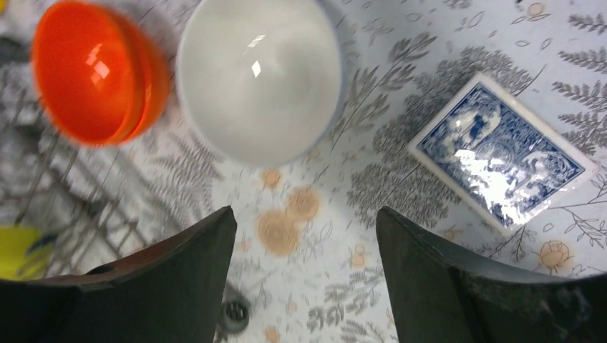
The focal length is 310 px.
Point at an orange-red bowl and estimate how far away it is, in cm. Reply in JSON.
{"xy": [87, 68], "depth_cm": 27.3}
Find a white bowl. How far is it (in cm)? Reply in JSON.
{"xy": [260, 73], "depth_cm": 25.8}
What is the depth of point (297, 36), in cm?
23.3
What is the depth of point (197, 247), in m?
0.099
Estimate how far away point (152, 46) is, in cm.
24.7
